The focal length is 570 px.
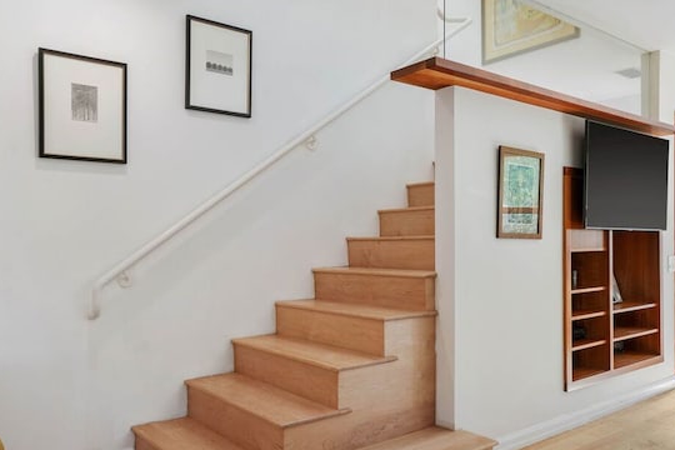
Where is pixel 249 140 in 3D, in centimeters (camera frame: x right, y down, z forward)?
(-51, -49, 331)

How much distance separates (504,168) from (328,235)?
3.98 ft

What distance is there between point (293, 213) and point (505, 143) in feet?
4.29

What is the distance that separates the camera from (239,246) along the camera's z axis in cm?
324

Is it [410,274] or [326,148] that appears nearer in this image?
[410,274]

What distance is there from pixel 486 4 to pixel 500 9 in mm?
133

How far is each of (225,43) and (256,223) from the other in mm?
1024

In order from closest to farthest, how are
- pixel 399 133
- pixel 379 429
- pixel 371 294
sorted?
pixel 379 429 → pixel 371 294 → pixel 399 133

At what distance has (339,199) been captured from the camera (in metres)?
3.77

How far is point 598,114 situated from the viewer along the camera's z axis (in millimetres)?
3600

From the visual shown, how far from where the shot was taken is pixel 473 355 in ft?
9.44

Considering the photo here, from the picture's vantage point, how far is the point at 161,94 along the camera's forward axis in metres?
2.97

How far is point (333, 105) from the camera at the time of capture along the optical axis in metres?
3.73

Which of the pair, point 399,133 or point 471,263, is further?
point 399,133

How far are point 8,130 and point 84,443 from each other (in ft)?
4.87

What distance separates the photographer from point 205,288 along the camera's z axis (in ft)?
10.1

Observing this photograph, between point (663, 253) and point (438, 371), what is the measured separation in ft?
8.07

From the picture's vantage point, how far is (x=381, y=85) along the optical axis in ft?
13.0

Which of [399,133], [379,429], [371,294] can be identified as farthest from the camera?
[399,133]

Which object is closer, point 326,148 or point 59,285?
point 59,285

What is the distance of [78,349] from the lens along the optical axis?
2671mm

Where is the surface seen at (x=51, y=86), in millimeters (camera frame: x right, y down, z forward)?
(-1313, -635, 2621)

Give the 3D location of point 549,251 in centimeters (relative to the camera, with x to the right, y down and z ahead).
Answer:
(124, 16, 334)
